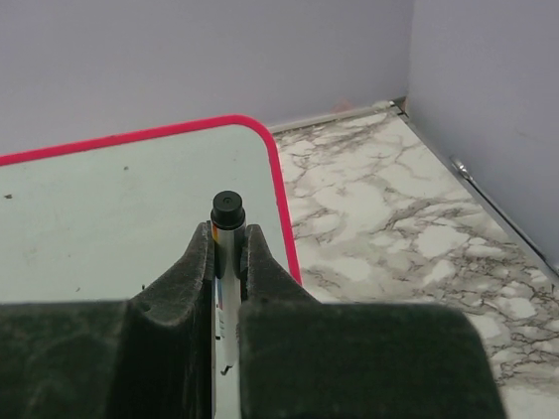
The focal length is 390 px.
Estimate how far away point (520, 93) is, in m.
0.415
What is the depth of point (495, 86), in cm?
45.0
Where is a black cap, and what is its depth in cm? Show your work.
Position in the image: (226, 214)
Endpoints: (227, 191), (227, 229)
Apparent size = 229 - 191 = 38 px
Real size ≈ 1.2 cm
Distance = focal length × real size / apparent size = 390 × 1.2 / 38 = 12.3 cm
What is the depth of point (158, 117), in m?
0.631
